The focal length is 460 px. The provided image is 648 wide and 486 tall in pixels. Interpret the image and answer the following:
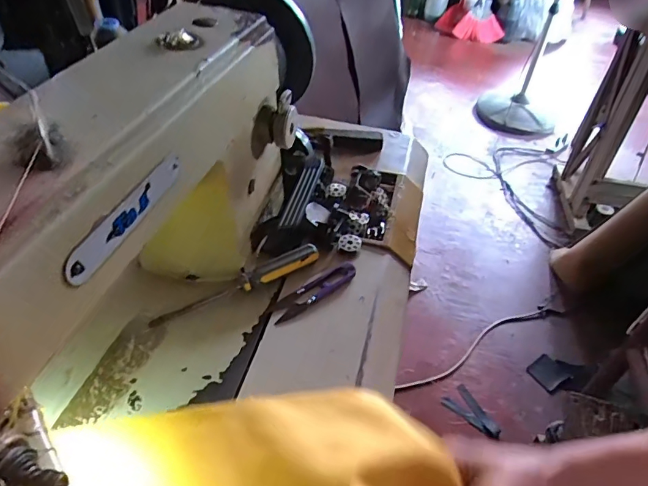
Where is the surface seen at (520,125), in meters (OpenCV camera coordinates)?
(1.036, -0.621, 2.351)

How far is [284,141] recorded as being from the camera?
0.434m

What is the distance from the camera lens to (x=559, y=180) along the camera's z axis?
195.7cm

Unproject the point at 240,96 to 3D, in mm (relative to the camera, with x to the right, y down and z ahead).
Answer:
(-69, -121, 383)

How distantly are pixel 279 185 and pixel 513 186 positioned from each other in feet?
5.645

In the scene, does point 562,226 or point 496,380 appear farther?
point 562,226

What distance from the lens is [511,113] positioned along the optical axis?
93.08 inches

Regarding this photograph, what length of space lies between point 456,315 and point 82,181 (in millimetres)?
1359

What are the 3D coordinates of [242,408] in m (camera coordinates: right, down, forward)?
(-0.064, 0.131, 0.365)

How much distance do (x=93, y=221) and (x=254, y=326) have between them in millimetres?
219

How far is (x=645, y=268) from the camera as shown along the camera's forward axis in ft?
4.390

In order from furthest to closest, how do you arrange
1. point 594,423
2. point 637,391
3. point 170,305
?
point 637,391
point 594,423
point 170,305

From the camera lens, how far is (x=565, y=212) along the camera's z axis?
1.883 m

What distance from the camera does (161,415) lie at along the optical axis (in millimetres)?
360

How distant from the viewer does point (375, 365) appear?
0.411 meters

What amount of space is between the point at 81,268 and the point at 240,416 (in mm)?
187

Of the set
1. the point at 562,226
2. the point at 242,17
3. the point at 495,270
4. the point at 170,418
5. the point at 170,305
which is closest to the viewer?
the point at 170,418

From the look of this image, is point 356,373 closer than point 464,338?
Yes

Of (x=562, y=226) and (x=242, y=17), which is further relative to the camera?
(x=562, y=226)

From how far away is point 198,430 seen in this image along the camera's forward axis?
0.351 metres

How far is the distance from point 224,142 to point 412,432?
0.271 meters

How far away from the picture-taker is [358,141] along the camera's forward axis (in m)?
0.647

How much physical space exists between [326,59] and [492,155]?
3.930 feet
